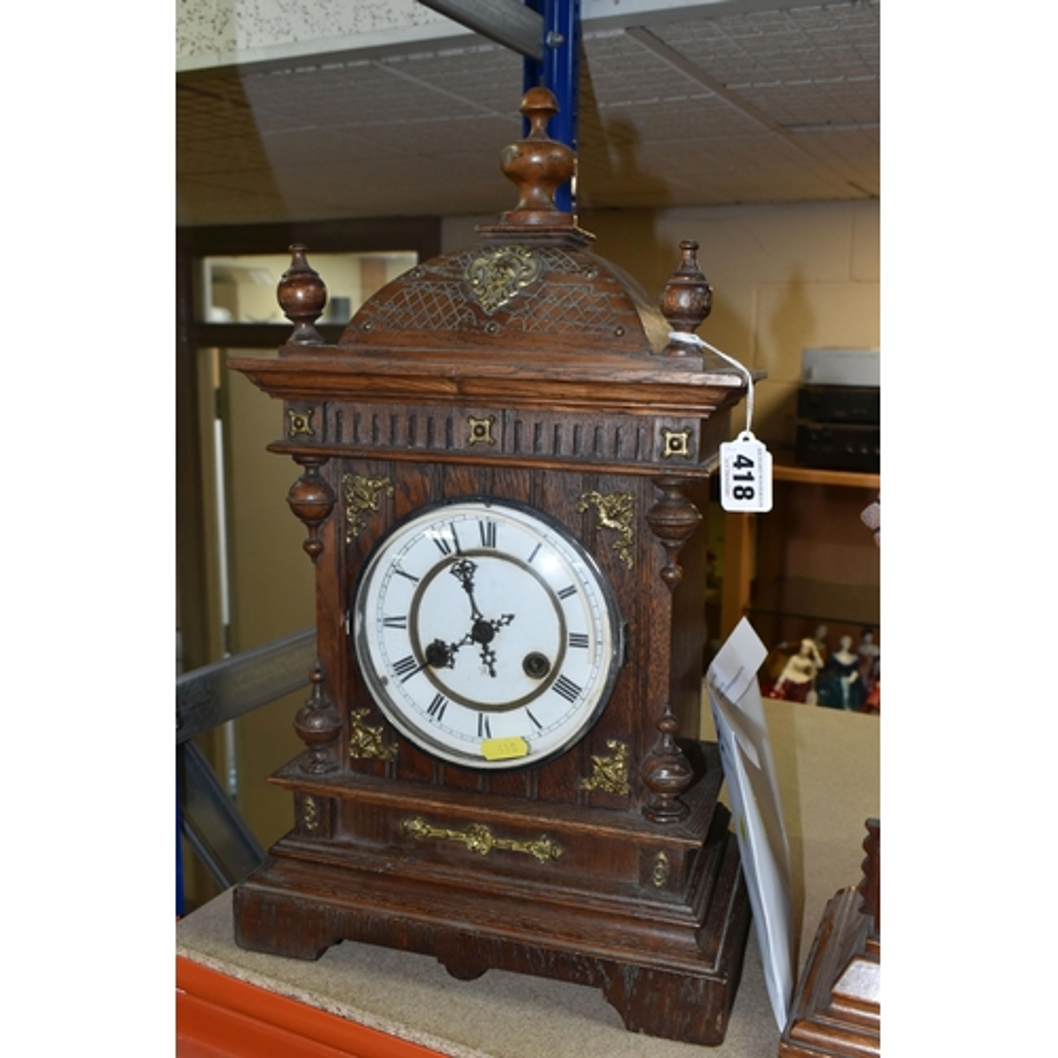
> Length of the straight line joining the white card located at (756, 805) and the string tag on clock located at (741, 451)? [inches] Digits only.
8.0
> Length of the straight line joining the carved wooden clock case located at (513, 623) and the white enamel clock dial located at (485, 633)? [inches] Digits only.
0.7
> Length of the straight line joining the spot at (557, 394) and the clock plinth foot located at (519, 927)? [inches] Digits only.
12.4
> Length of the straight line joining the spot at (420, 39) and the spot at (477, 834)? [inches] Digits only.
27.9
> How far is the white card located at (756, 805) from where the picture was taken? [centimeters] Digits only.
99.8
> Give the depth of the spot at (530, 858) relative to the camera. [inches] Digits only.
41.1
